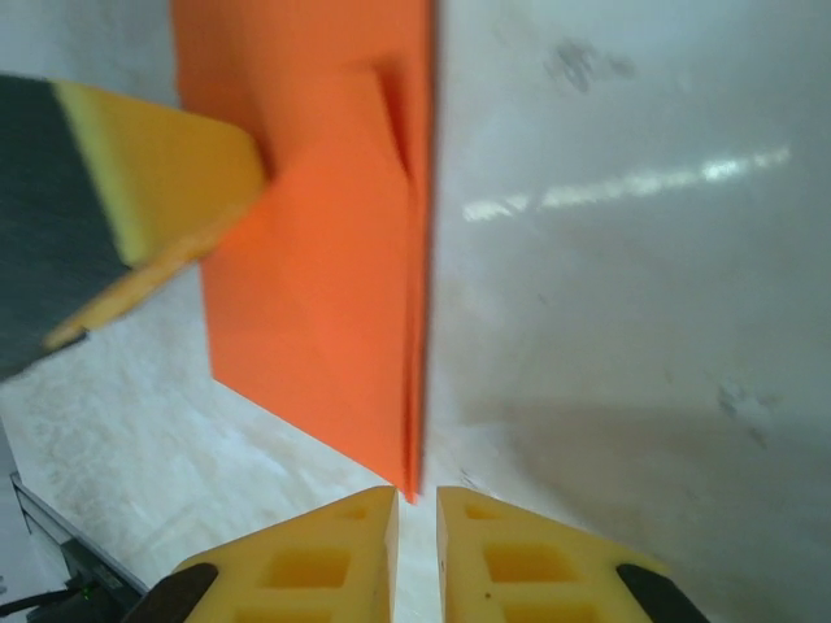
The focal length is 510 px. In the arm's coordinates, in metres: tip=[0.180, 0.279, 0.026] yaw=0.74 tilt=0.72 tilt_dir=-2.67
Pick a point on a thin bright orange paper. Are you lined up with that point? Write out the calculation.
Thin bright orange paper: at (316, 286)
Spot straight below the gripper: (475, 467)
Error right in the image ≈ -0.046 m
Error up in the image ≈ 0.033 m
Image right, in the arm's axes = (cos(yaw), sin(yaw)) = (cos(0.74), sin(0.74)) = (0.738, 0.674)
Image up, in the arm's axes = (-sin(yaw), cos(yaw)) = (-0.674, 0.738)
Move = error right * image right + error up * image up = -0.046 * (0.738, 0.674) + 0.033 * (-0.674, 0.738) = (-0.056, -0.007) m
New position = tip + move = (0.180, 0.279) + (-0.056, -0.007) = (0.124, 0.272) m
Length of the move = sqrt((-0.056)^2 + (-0.007)^2) = 0.056 m
Lined up (within 0.02 m)? 0.056 >= 0.02, so no
